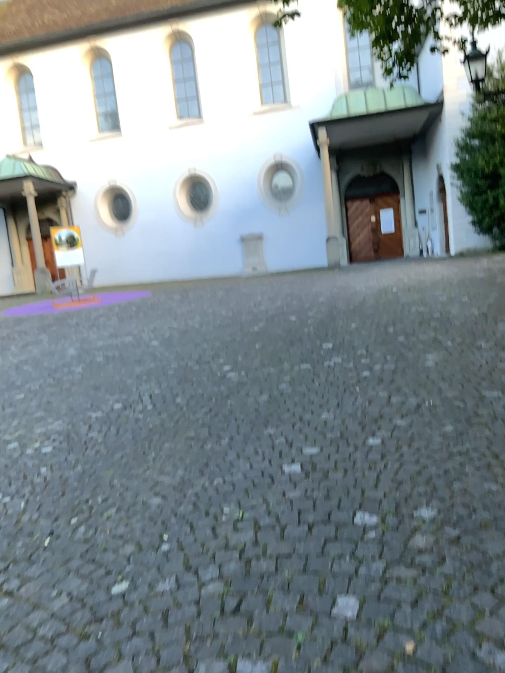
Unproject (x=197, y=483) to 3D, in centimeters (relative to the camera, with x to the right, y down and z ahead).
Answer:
(-30, 86, 312)

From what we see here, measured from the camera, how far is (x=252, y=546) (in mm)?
2389

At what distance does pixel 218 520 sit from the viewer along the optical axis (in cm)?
266

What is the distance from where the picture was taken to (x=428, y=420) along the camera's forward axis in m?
3.55

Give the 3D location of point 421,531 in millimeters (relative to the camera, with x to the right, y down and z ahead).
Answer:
(698, 832, 2320)

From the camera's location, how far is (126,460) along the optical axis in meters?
3.61

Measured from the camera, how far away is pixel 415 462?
9.74 feet

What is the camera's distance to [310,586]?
6.78 ft

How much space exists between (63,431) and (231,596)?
270 cm

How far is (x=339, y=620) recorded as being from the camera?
1867 millimetres

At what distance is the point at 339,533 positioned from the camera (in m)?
2.40

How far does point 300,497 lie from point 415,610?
3.22 feet

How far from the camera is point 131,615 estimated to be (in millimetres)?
2039

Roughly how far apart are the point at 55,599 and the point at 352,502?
4.41 ft

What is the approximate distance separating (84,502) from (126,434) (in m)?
1.09

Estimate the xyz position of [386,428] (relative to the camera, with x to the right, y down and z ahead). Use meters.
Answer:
(0.85, 0.63, 3.55)

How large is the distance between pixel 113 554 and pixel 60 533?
413 millimetres
